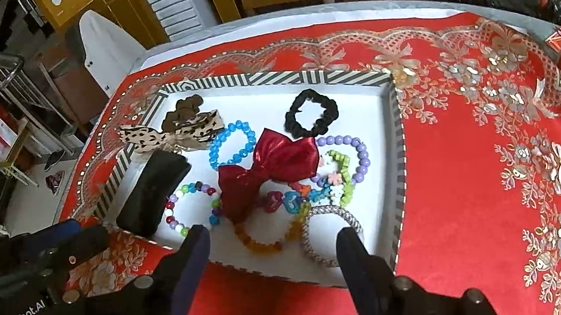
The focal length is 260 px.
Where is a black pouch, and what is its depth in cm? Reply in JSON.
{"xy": [165, 171], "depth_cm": 28.7}
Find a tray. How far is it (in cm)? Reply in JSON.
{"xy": [366, 98], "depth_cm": 29.2}
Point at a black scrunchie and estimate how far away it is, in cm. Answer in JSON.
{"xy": [330, 113], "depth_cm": 28.6}
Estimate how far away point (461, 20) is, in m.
0.33
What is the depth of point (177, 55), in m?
0.50
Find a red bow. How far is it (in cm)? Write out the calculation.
Pixel: (281, 159)
Edge pixels: (220, 196), (310, 137)
Size in pixels = sqrt((310 - 220)^2 + (196 - 137)^2) = 108 px
True size ≈ 10.7 cm
Distance from the camera = focal length * true size / size in pixels = 260 * 10.7 / 108 = 25.8 cm
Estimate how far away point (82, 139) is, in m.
1.83
